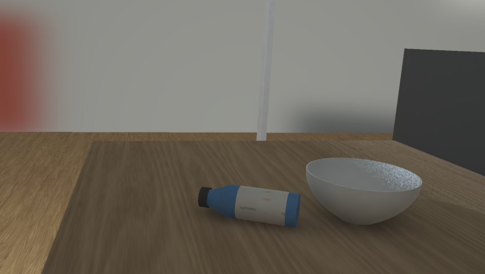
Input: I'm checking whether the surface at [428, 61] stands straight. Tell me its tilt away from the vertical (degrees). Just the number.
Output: 0
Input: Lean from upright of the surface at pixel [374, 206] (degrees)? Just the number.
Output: 25
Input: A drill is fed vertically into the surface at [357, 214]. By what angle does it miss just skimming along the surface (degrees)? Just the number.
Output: 43
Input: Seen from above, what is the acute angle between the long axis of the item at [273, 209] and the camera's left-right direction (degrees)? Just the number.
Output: 14
